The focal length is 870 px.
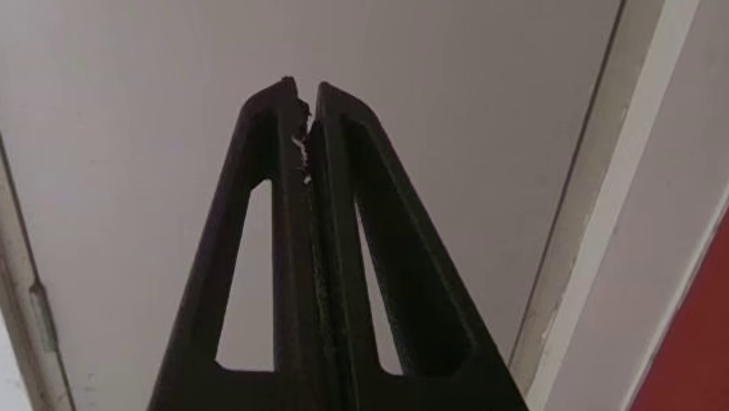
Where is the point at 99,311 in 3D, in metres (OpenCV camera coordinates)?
(-0.285, 0.113, 0.905)

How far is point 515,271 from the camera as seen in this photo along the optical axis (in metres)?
0.91

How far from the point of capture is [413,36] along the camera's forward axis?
0.69 m

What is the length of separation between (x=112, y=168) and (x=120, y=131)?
0.05 metres

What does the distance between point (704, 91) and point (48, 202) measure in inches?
22.34

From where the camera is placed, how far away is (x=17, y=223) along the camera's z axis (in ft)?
2.62

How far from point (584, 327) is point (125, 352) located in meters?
0.49

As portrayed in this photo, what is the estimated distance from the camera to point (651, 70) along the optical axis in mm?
726

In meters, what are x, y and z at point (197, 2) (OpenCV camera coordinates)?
(-0.129, -0.156, 0.647)

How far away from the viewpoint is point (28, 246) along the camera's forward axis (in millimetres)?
825

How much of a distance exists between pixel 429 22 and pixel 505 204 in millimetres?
225

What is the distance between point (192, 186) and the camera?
782 millimetres

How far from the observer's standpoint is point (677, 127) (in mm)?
740

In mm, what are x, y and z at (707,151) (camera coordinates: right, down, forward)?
(275, -46, 761)

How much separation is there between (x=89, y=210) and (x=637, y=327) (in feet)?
1.82

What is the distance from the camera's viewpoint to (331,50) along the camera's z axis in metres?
0.69

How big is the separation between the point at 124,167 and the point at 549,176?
15.09 inches

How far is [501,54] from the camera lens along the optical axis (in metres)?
0.71
